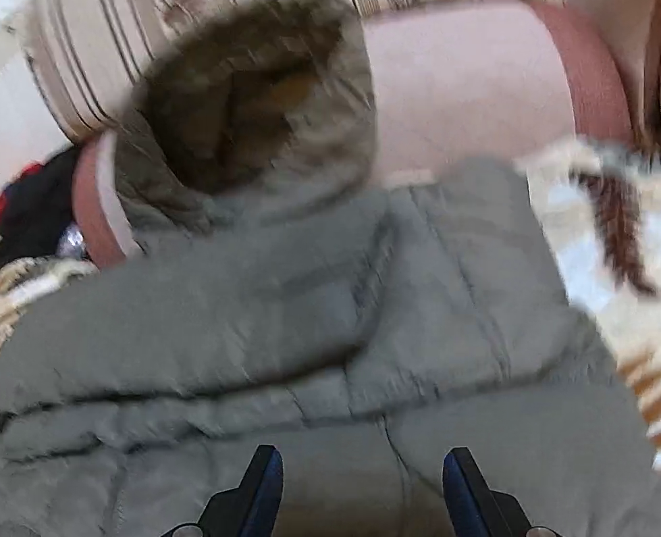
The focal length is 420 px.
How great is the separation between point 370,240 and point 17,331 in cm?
33.7

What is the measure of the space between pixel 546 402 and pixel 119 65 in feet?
2.064

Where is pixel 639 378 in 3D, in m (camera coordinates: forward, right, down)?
(0.173, 0.166, 0.052)

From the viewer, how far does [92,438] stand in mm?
210

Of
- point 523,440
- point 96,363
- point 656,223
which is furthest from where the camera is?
point 656,223

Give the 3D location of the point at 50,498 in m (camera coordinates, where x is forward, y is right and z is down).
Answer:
(0.192, -0.186, 0.135)

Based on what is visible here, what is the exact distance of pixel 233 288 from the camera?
0.210 m

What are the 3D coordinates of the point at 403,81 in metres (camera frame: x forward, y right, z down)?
(0.442, 0.078, -0.220)

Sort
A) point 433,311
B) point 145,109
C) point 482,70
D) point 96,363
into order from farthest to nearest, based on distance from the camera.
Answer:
point 482,70 > point 145,109 > point 96,363 > point 433,311

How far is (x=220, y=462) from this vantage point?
0.609 ft

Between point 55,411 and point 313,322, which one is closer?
point 313,322

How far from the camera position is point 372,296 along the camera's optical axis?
8.28 inches

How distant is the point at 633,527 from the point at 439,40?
0.505 m

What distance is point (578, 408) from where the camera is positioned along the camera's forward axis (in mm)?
145

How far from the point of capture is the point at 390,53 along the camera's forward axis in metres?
0.449

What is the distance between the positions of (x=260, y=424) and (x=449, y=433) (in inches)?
3.60

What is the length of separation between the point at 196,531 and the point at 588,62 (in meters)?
0.582

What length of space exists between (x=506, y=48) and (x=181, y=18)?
414 mm

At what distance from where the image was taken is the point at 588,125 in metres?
0.421

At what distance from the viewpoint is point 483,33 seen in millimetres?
429

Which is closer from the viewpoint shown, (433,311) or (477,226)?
(433,311)

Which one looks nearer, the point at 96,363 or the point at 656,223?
the point at 96,363

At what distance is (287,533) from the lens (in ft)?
0.470
